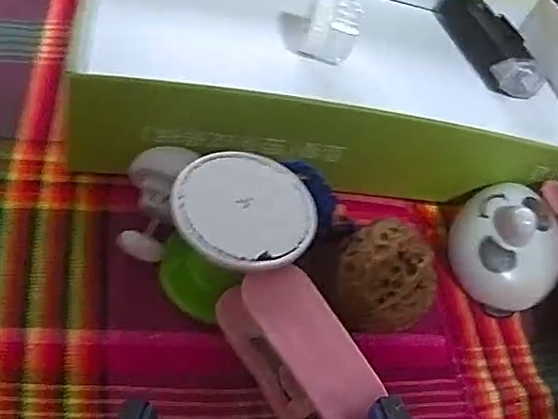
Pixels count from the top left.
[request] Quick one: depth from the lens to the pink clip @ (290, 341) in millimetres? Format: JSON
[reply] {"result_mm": 123}
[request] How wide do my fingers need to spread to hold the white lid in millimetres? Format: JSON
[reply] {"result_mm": 34}
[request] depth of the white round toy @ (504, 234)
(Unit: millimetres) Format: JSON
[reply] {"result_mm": 169}
